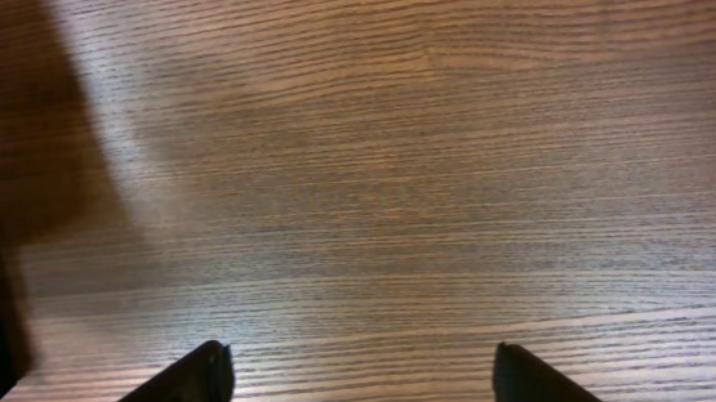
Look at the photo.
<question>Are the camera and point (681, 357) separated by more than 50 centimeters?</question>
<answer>nope</answer>
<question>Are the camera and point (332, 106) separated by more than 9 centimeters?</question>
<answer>yep</answer>
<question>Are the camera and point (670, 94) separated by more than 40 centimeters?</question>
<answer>nope</answer>
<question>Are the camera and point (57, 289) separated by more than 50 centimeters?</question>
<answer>nope</answer>
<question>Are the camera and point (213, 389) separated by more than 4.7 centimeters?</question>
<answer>yep</answer>
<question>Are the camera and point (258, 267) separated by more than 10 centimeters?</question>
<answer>yep</answer>
